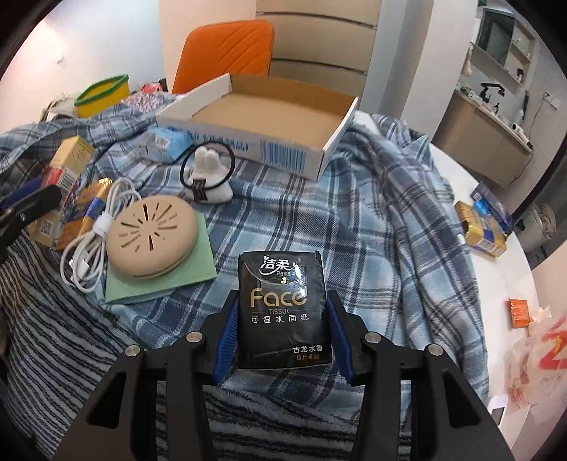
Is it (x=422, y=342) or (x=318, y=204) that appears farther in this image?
(x=318, y=204)

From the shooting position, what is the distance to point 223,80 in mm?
304

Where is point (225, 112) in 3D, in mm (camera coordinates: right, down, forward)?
(-90, -197, 290)

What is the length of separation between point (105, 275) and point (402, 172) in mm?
289

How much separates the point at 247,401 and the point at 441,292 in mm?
153

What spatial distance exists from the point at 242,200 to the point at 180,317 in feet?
0.372

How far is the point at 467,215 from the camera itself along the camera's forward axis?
0.183 metres

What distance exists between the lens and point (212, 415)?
0.245ft

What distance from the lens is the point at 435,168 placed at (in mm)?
251

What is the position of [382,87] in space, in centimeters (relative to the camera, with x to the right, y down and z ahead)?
(67.8, -103.7, 110.7)

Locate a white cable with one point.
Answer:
(89, 248)

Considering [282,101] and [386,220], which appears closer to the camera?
[386,220]

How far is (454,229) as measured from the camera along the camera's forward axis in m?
0.150

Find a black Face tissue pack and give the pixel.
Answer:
(282,305)

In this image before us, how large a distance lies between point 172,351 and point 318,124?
0.313 meters

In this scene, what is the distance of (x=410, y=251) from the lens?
16.2 cm

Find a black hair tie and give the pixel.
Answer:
(209, 174)

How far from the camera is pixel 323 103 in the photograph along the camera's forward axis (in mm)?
295

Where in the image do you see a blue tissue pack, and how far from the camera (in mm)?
[167,144], 204 mm

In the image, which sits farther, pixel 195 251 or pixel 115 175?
pixel 115 175

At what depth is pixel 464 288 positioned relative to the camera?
125 millimetres

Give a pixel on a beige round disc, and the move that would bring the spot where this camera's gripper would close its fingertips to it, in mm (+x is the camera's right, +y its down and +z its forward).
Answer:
[152, 238], offset (-98, -37, 11)
